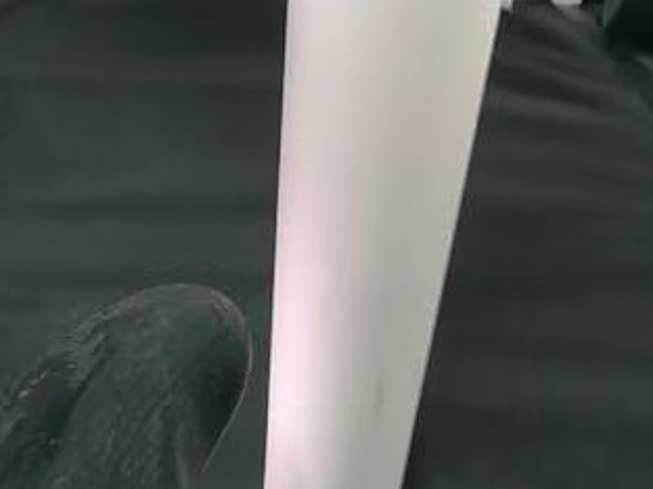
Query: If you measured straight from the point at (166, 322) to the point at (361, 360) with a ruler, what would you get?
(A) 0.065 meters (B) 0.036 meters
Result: A
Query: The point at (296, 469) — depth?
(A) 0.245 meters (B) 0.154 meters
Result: B
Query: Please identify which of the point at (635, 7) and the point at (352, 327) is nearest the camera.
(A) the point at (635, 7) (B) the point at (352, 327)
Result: B
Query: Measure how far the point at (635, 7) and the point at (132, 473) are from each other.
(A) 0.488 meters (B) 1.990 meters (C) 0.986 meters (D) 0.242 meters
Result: A
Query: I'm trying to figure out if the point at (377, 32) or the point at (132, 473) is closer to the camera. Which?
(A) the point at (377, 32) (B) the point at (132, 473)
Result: B
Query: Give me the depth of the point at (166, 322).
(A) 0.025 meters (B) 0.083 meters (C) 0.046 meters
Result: B
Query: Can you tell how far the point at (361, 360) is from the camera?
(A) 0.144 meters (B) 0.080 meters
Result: A
